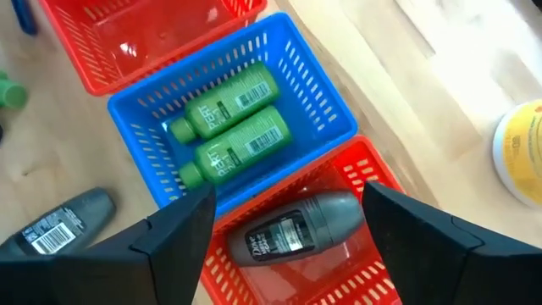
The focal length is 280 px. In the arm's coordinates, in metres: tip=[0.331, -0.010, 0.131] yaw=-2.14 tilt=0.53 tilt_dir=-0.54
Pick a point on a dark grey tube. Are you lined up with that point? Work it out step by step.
Dark grey tube: pixel (295, 229)
Where the gripper would land: (285, 198)
Error right in the picture: about 0.007 m
Error up in the picture: about -0.022 m
Picture right, in the arm's axes = (cos(yaw), sin(yaw)) = (cos(-2.14), sin(-2.14)) = (-0.539, -0.842)
Picture up, in the arm's axes = (-sin(yaw), cos(yaw)) = (0.842, -0.539)
Move = error right * picture right + error up * picture up = 0.007 * (-0.539, -0.842) + (-0.022) * (0.842, -0.539) = (-0.022, 0.006) m
Goal = tip + move = (0.331, -0.010) + (-0.022, 0.006) = (0.309, -0.004) m
Length of the move = sqrt((-0.022)^2 + 0.006^2) = 0.023 m
Lined up (within 0.02 m)? 0.023 >= 0.02, so no
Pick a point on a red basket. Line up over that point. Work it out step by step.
Red basket: pixel (372, 263)
Where the gripper would land: (285, 198)
Error right in the picture: about 0.076 m
Error up in the picture: about -0.054 m
Picture right, in the arm's axes = (cos(yaw), sin(yaw)) = (cos(-2.14), sin(-2.14)) = (-0.539, -0.842)
Picture up, in the arm's axes = (-sin(yaw), cos(yaw)) = (0.842, -0.539)
Move = error right * picture right + error up * picture up = 0.076 * (-0.539, -0.842) + (-0.054) * (0.842, -0.539) = (-0.086, -0.035) m
Goal = tip + move = (0.331, -0.010) + (-0.086, -0.035) = (0.245, -0.045) m
Length of the move = sqrt((-0.086)^2 + (-0.035)^2) = 0.093 m
Already lined up (within 0.02 m)? 0.093 >= 0.02, so no
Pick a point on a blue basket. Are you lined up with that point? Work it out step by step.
Blue basket: pixel (329, 110)
Where the gripper would land: (285, 198)
Error right in the picture: about 0.036 m
Error up in the picture: about 0.070 m
Picture right, in the arm's axes = (cos(yaw), sin(yaw)) = (cos(-2.14), sin(-2.14)) = (-0.539, -0.842)
Picture up, in the arm's axes = (-sin(yaw), cos(yaw)) = (0.842, -0.539)
Move = error right * picture right + error up * picture up = 0.036 * (-0.539, -0.842) + 0.070 * (0.842, -0.539) = (0.040, -0.068) m
Goal = tip + move = (0.331, -0.010) + (0.040, -0.068) = (0.371, -0.078) m
Length of the move = sqrt(0.040^2 + (-0.068)^2) = 0.079 m
Lined up (within 0.02 m)? 0.079 >= 0.02, so no
